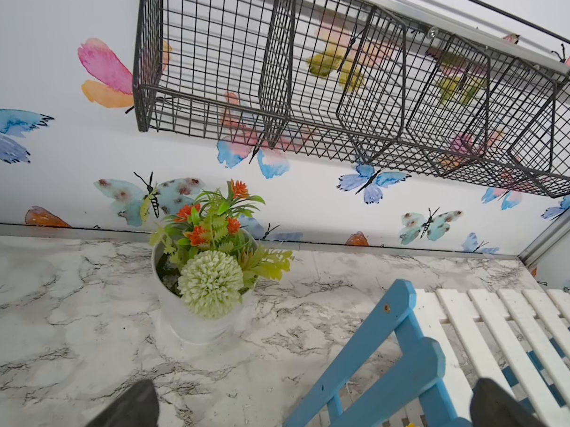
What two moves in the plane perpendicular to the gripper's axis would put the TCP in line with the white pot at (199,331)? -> You'd move 13.4cm to the left and 21.0cm down.
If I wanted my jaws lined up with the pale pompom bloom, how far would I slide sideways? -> Something like 9.5cm to the left.
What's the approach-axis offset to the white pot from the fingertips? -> 22.3cm more.
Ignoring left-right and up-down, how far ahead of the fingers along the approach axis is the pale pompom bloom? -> 19.0cm more.
